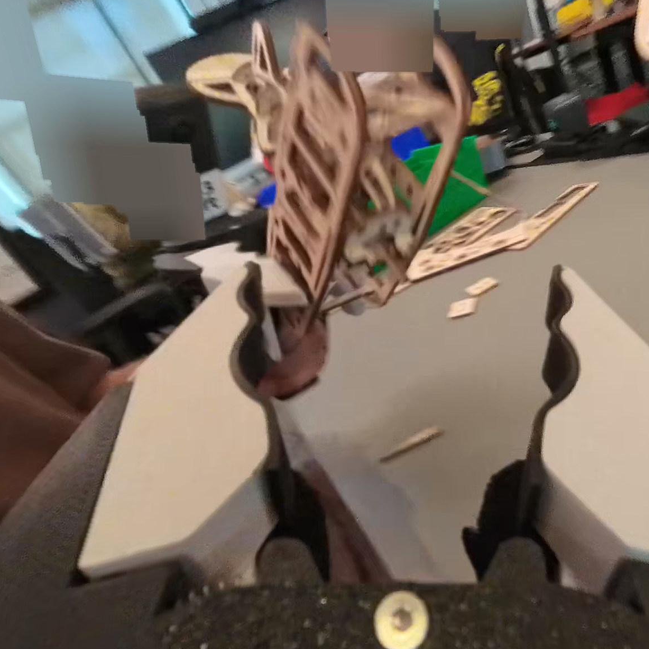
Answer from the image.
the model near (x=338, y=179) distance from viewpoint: 6 in.
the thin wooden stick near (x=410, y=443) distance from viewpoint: 13 in.
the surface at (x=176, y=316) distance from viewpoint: 72 in.
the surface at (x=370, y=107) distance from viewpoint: 5 in.
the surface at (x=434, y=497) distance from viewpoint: 11 in.
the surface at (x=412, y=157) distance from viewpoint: 35 in.
